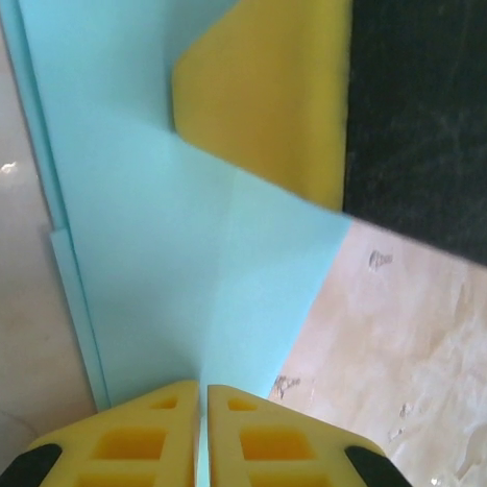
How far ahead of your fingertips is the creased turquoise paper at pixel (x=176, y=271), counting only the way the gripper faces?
0.8 centimetres
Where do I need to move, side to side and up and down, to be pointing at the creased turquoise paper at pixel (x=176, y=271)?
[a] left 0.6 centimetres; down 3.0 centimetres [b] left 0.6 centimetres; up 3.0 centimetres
b
